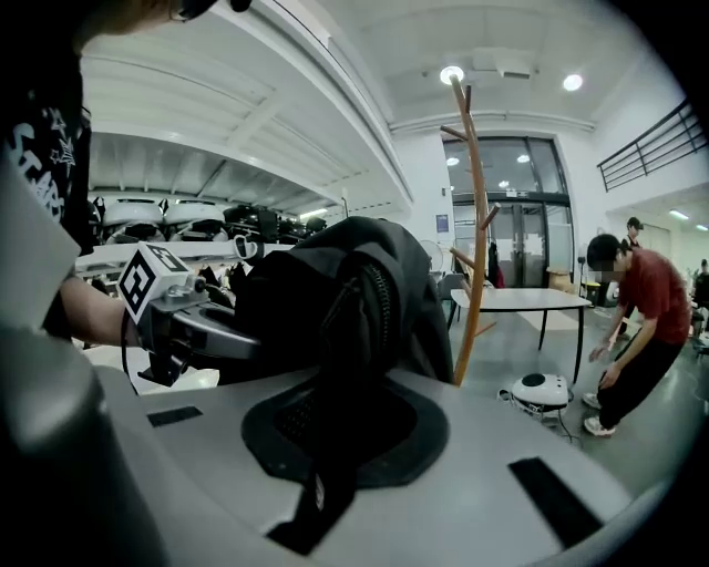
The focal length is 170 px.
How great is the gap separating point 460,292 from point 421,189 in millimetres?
3560

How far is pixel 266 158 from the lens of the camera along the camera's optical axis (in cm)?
180.6

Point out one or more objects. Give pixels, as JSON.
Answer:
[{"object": "backpack", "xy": [334, 294]}]

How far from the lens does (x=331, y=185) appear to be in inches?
119.82

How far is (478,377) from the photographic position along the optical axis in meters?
1.231

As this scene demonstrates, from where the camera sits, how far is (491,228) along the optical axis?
3.526 m

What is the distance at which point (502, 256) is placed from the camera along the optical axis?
347.0cm

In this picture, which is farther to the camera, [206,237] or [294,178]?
[294,178]

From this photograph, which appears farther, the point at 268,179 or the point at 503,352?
the point at 503,352

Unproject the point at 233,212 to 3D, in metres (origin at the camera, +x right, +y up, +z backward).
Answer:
(-0.658, 0.365, -0.742)

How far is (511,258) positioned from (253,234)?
205.30 inches

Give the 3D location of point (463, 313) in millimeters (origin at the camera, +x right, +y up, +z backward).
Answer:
(2073, -653, -2875)

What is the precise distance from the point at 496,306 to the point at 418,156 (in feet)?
14.813

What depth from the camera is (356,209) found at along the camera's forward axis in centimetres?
467.5

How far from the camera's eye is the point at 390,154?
2.199m

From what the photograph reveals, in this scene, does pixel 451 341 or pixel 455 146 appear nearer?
pixel 451 341

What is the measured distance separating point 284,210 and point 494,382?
254.0 cm

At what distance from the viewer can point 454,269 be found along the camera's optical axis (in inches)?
151.70
